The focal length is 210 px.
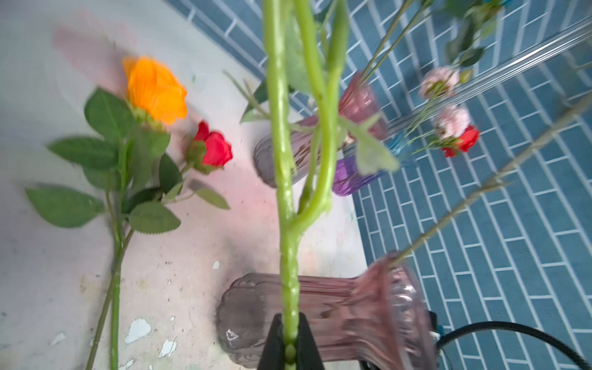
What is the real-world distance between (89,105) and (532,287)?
87.5 centimetres

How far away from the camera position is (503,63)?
57.2 cm

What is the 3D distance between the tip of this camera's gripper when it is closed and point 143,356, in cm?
19.7

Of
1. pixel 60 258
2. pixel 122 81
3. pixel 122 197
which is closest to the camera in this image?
pixel 60 258

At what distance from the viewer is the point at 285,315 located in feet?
0.253

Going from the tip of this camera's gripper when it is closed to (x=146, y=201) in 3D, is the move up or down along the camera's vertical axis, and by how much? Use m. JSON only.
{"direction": "up", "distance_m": 0.052}

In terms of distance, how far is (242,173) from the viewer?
0.371 meters

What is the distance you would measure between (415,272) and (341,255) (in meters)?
0.280

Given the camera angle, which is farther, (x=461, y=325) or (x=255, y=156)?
(x=461, y=325)

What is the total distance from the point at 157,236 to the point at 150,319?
0.266ft

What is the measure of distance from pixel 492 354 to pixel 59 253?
2.761ft

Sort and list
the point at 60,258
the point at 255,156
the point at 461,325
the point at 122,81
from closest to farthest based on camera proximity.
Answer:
the point at 60,258 < the point at 122,81 < the point at 255,156 < the point at 461,325

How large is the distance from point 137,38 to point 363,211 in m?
0.752

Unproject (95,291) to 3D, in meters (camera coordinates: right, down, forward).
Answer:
(-0.176, 0.076, 0.189)

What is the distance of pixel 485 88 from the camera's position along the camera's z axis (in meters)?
0.607

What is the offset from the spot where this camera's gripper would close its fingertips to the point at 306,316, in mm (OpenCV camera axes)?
(18, 45, 92)

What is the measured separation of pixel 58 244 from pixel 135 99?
15.0 cm

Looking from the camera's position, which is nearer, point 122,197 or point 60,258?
point 60,258

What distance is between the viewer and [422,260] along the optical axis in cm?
64.3

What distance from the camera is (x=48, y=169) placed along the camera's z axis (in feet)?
0.617

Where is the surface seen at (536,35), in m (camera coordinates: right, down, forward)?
(0.608, -0.383, 0.511)

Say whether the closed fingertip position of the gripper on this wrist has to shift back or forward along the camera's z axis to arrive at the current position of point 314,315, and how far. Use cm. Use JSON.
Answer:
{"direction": "forward", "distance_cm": 8.9}

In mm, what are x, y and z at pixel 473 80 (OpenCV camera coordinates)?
(546, -338, 611)

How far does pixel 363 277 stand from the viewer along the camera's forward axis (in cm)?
17.2

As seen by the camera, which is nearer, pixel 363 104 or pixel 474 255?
pixel 363 104

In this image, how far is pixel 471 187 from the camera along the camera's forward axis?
595mm

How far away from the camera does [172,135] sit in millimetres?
289
